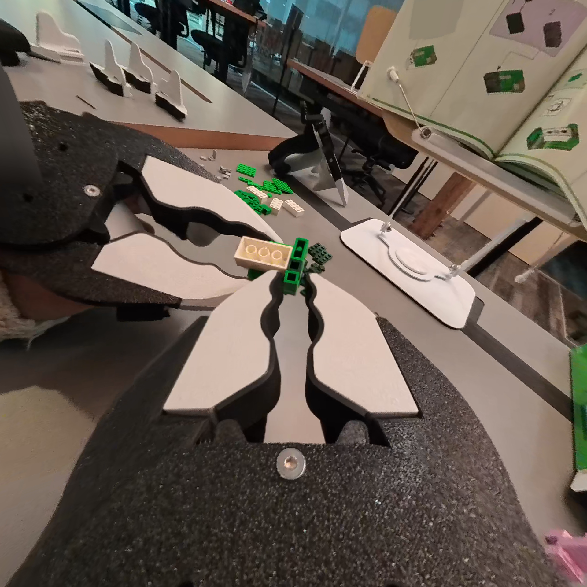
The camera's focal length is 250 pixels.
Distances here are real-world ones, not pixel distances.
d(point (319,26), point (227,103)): 184.5 in
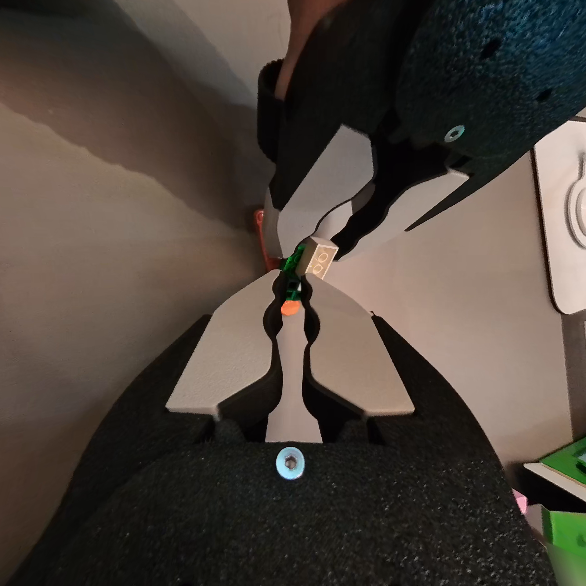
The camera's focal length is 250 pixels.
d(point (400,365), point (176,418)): 2.5 in
